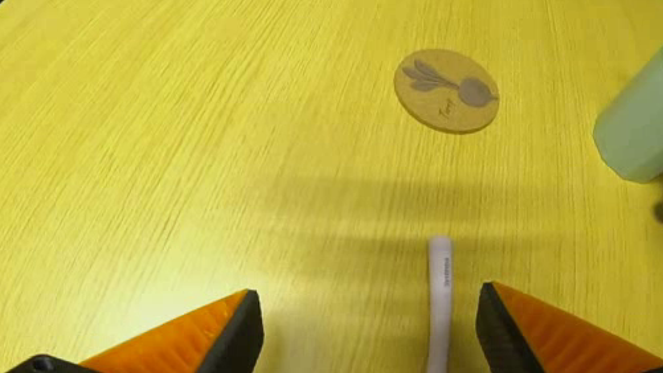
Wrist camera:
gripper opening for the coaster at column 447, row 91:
7.4 centimeters
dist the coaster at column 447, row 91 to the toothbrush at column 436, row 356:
18.7 centimeters
